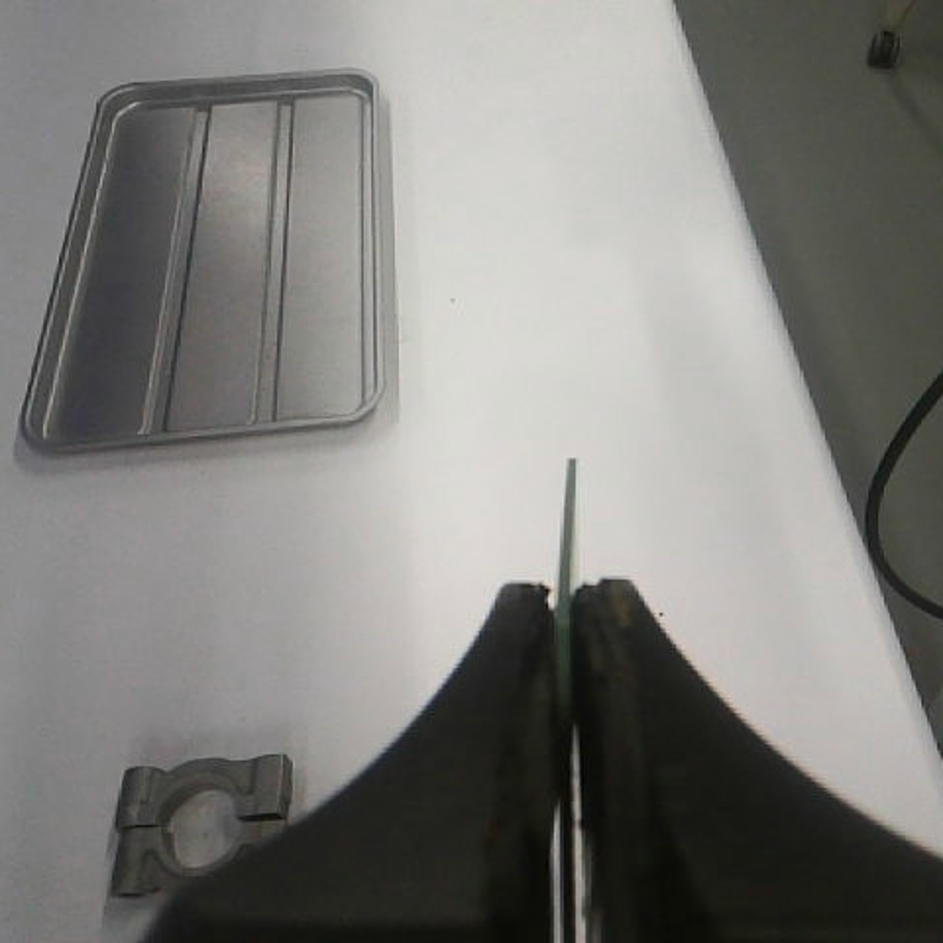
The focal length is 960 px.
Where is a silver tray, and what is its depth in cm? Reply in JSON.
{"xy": [217, 289], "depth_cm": 44.6}
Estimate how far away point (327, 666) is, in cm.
34.5
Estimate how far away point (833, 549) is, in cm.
37.0
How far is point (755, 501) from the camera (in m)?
0.382
